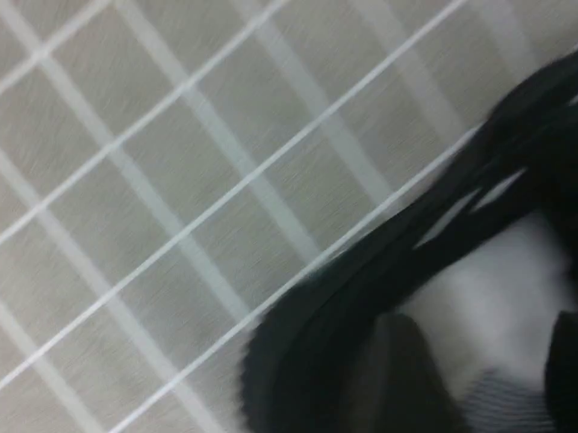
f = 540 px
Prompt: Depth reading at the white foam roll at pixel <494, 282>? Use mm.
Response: 231 millimetres

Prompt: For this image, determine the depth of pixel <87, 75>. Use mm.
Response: 228 millimetres

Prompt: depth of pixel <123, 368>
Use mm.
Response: 235 millimetres

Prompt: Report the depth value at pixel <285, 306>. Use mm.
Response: 235 millimetres

